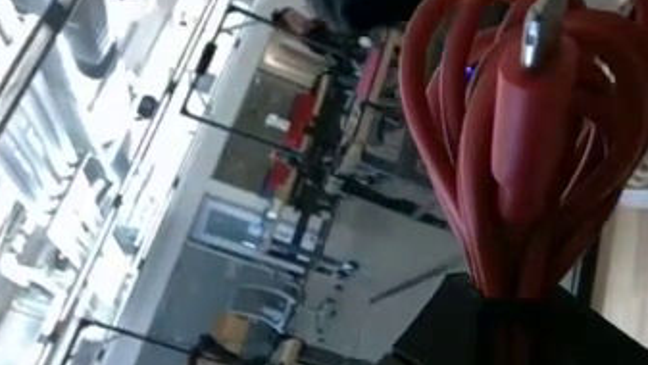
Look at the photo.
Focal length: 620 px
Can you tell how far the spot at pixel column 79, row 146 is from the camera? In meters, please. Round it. The camera is 4.5 m from the spot at pixel column 79, row 146.
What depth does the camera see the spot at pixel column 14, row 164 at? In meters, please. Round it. About 4.2 m from the camera.
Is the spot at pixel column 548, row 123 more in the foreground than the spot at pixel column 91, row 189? Yes
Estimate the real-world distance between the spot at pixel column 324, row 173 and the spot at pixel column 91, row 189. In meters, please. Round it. Somewhere around 1.5 m.
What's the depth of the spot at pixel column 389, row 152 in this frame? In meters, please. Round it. The camera is 4.0 m from the spot at pixel column 389, row 152.
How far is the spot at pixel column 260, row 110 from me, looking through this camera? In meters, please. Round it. Roughly 4.5 m from the viewpoint.
